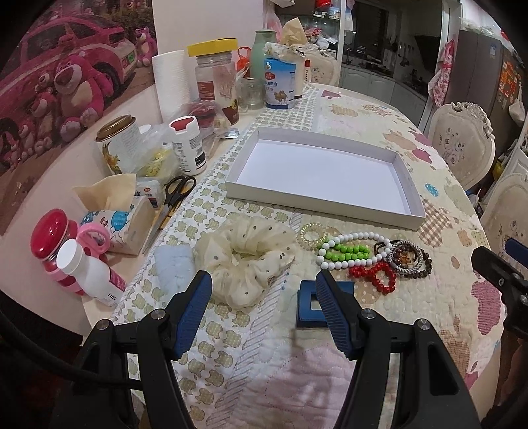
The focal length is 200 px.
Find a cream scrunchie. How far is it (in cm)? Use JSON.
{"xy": [244, 255], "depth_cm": 24.9}
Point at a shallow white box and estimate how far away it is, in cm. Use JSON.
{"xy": [316, 172], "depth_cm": 36.8}
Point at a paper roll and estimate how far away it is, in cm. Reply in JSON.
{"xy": [171, 79], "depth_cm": 34.9}
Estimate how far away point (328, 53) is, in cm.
111.6
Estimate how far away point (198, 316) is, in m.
0.091
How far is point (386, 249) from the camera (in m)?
0.250
